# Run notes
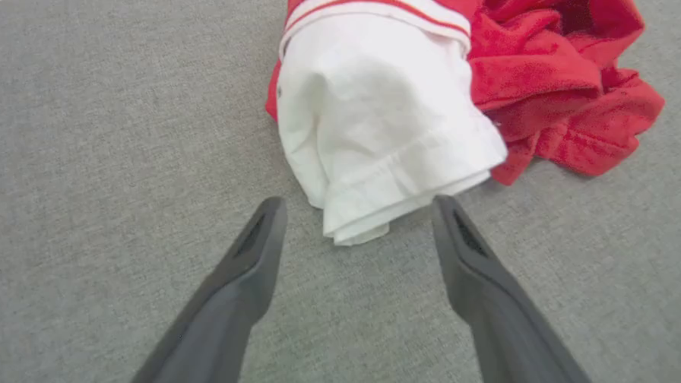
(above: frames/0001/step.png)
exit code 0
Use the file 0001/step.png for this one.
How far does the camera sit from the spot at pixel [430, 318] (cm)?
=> 15.1 centimetres
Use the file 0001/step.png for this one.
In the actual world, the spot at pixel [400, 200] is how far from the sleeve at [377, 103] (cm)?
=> 3.4 centimetres
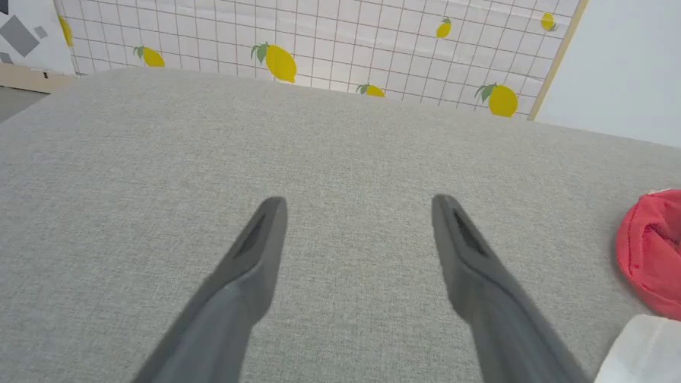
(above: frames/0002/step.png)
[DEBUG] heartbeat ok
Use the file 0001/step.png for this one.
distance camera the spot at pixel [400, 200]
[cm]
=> 12.9 centimetres
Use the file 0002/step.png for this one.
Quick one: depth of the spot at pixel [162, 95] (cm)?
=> 38.7 centimetres
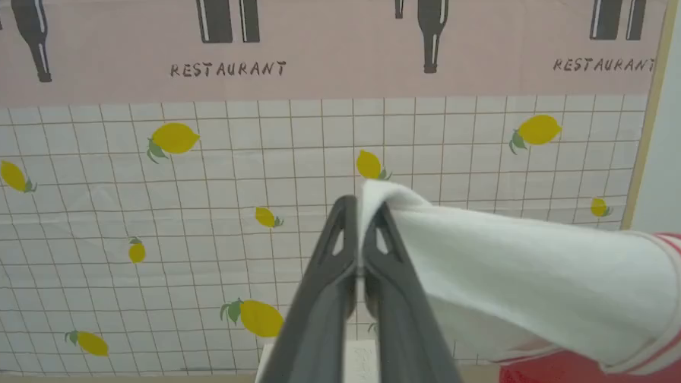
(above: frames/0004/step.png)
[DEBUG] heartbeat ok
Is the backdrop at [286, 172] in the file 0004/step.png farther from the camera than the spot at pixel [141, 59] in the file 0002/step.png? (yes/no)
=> No
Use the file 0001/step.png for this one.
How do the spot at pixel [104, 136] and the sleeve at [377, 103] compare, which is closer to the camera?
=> The sleeve at [377, 103]
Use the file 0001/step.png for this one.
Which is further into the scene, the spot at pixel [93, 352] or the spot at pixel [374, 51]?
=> The spot at pixel [93, 352]
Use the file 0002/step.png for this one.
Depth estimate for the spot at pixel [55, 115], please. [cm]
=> 34.1 centimetres
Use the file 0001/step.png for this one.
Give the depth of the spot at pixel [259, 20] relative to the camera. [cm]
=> 22.5 centimetres
